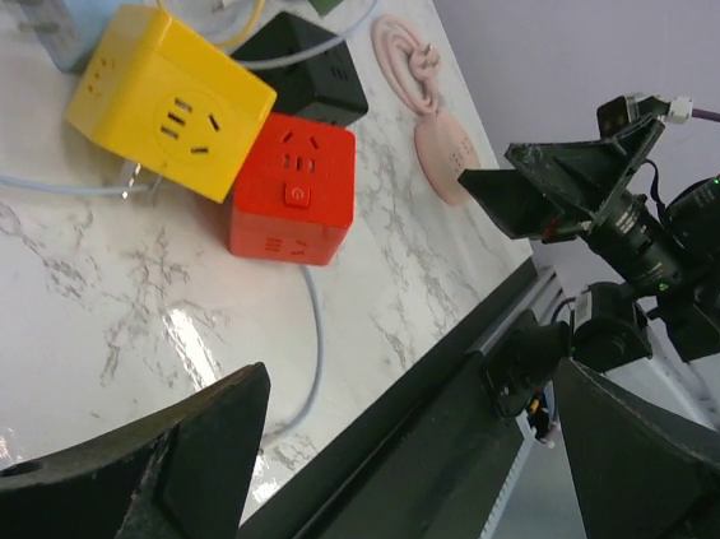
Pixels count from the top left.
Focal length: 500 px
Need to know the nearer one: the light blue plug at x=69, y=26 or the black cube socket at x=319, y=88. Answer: The light blue plug.
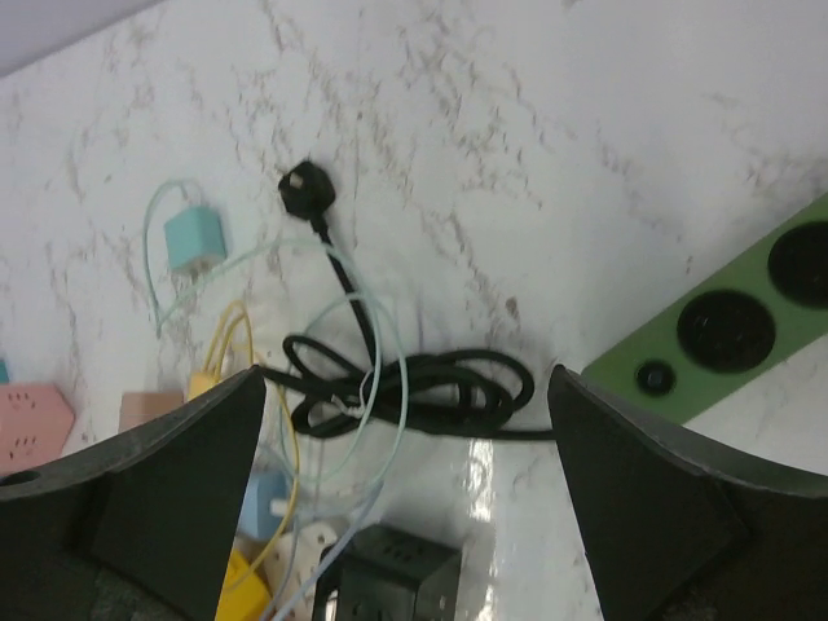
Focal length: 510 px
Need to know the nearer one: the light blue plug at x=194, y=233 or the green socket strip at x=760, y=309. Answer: The green socket strip.
